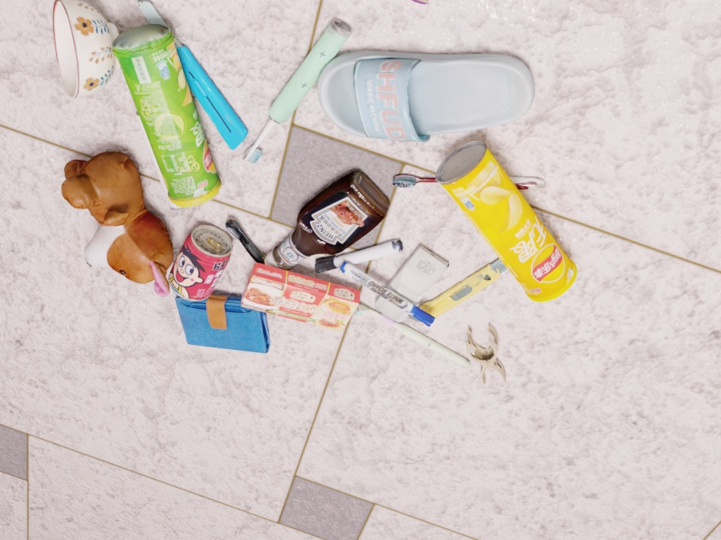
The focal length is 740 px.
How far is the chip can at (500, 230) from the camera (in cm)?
88.4
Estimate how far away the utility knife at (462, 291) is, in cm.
99.7
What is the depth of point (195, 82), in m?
0.895
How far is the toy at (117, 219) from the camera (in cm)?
99.5
